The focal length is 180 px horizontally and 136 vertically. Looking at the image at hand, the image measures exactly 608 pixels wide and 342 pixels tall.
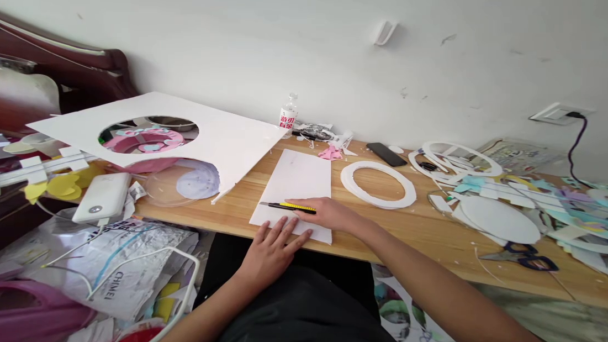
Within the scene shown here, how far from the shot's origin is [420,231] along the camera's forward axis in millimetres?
491

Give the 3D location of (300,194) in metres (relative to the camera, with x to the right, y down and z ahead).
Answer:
(-0.012, 0.081, 0.479)

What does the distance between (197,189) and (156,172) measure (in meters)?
0.141

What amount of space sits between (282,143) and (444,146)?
65.5 centimetres

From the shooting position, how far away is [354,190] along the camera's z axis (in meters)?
0.537

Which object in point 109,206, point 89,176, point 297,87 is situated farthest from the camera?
point 297,87

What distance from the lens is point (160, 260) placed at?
0.679 metres

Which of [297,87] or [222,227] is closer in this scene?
[222,227]

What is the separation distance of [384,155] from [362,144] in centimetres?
10.3

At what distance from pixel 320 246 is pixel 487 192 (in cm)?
57.9

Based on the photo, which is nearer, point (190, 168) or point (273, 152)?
point (190, 168)

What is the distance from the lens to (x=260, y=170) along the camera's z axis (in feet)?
1.706

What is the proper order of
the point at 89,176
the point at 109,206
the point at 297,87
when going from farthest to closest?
the point at 297,87, the point at 89,176, the point at 109,206

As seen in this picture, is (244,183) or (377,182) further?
(377,182)

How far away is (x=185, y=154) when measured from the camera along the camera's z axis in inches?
16.32

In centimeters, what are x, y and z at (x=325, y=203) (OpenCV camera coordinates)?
(4.0, 8.5, 36.5)

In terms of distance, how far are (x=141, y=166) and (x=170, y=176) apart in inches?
2.92

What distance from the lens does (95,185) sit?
33.5cm

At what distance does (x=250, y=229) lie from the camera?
0.377m

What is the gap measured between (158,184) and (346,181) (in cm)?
51.4

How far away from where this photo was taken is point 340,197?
1.664ft

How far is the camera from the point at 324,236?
408 millimetres

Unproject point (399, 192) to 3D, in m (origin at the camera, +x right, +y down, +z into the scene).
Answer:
(0.281, 0.083, 0.579)
